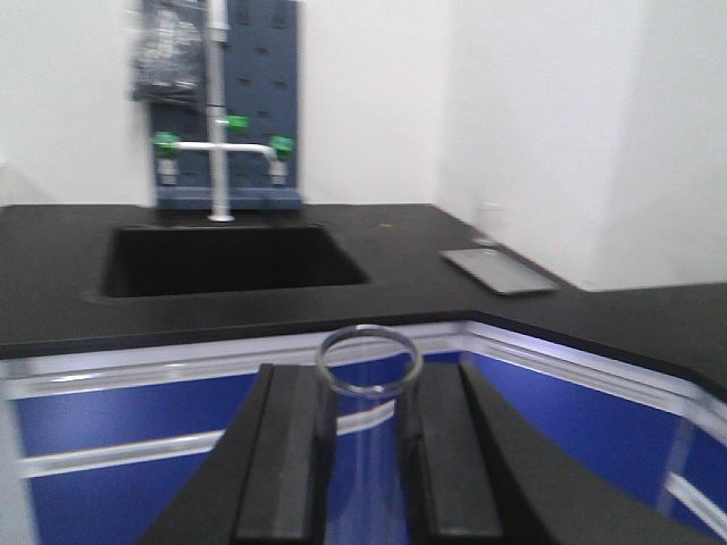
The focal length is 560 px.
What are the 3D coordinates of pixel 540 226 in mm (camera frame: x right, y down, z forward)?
(407, -63, 1280)

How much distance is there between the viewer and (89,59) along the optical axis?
1.355m

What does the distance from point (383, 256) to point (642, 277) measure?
0.561 m

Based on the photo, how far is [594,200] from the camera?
1120 millimetres

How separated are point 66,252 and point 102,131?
41.5 cm

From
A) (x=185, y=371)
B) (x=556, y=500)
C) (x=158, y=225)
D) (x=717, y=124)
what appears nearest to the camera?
(x=556, y=500)

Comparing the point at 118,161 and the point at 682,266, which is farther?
the point at 118,161

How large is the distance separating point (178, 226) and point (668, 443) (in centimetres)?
111.1

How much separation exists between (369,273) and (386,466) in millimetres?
1075

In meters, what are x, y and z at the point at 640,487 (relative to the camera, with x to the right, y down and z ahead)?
(0.501, 0.421, 1.017)

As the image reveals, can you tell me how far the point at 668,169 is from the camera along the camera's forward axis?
114.1cm

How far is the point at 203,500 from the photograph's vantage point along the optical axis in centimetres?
7.6

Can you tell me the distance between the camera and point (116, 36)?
53.50 inches

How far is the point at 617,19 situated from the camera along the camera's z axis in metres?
1.043

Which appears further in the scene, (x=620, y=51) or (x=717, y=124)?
(x=717, y=124)

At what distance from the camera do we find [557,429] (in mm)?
1054

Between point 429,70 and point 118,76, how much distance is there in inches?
33.30

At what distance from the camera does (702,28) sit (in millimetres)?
1060

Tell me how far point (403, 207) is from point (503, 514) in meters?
1.641

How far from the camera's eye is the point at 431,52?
1.638 m

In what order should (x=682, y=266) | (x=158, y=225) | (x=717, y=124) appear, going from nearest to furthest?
(x=717, y=124)
(x=682, y=266)
(x=158, y=225)

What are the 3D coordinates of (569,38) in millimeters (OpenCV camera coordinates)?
(428, -444, 1160)

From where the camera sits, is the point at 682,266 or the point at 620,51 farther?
the point at 682,266
